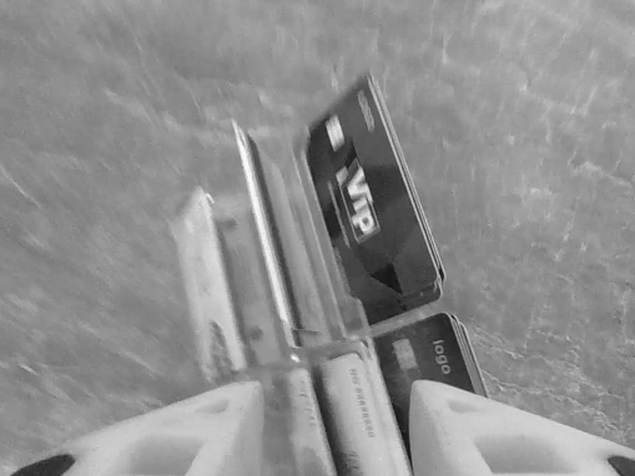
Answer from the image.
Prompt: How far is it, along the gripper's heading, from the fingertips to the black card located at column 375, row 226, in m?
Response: 0.102

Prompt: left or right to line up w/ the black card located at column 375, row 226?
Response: right

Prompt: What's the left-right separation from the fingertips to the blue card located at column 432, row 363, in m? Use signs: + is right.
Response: +0.034

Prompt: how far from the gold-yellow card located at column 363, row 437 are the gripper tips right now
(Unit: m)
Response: 0.092

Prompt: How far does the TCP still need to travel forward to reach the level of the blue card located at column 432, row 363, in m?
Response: 0.065

